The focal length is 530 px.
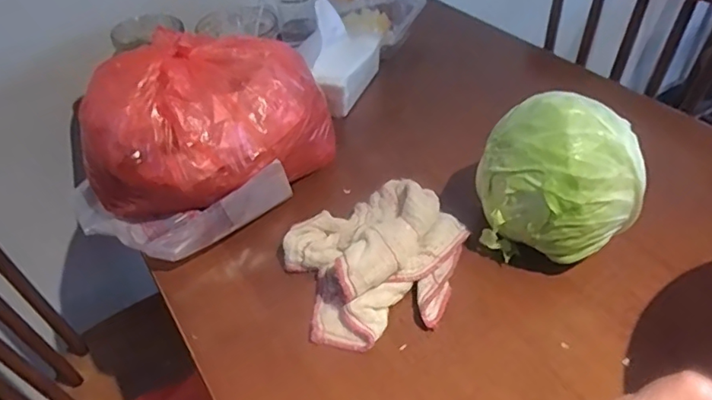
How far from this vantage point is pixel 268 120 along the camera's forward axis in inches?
18.65

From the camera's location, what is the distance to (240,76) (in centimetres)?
48.1

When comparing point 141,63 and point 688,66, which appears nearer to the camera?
point 141,63

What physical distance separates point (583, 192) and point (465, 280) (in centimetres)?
12.1

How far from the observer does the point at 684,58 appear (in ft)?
2.404

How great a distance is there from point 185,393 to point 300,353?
297 millimetres

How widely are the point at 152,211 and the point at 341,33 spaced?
32.7cm

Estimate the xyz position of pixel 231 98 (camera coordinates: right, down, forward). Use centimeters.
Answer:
(-11.1, -9.1, 46.9)

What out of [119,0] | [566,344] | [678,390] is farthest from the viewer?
[119,0]

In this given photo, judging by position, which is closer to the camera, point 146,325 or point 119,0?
point 119,0

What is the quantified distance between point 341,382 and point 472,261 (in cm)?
16.1

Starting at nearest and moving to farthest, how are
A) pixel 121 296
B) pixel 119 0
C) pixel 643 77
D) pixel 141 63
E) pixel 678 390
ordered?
pixel 678 390 → pixel 141 63 → pixel 119 0 → pixel 643 77 → pixel 121 296

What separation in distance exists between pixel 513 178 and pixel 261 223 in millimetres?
250

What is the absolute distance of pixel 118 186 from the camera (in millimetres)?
494

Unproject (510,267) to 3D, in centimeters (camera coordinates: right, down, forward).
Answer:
(13.6, 5.9, 46.4)

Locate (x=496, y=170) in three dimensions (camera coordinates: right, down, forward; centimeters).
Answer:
(11.7, -2.4, 43.6)

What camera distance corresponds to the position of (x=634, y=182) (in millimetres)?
410

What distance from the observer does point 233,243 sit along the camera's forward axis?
51.0 cm

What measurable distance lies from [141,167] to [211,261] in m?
0.107

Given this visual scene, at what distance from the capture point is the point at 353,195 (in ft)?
1.802

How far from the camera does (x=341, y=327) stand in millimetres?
420

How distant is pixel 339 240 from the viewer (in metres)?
0.469

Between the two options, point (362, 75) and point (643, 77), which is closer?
point (362, 75)
